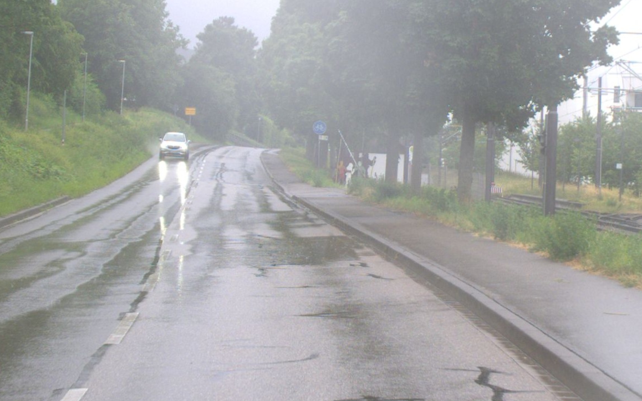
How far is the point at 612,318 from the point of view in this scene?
643 inches

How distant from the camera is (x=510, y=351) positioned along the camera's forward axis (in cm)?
1524

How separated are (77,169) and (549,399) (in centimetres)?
5083

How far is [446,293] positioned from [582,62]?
72.3 ft

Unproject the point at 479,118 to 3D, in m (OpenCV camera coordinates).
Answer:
(3.82, -1.97, 45.84)

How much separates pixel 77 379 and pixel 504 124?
3167cm

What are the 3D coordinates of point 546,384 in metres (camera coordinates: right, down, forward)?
(1.54, 1.26, 13.02)

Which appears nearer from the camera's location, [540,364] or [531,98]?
[540,364]

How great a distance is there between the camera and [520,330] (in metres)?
16.3

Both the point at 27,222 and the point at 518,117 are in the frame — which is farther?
the point at 518,117

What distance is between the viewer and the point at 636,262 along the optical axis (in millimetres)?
22091

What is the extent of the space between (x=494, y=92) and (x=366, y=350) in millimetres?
28512

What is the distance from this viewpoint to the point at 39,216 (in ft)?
138

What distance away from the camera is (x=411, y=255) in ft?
93.0

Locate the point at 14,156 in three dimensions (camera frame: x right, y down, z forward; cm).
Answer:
(-879, -126, 5448)

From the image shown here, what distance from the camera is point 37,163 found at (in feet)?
186

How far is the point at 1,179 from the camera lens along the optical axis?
1799 inches

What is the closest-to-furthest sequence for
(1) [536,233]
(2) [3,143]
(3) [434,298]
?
1. (3) [434,298]
2. (1) [536,233]
3. (2) [3,143]

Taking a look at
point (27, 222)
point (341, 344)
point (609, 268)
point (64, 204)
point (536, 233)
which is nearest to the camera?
point (341, 344)

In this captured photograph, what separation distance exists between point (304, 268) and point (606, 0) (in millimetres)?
18335

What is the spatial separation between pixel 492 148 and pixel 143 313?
27.1 metres

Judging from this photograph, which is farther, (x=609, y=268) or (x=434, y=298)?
(x=609, y=268)

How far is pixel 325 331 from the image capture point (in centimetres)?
1667
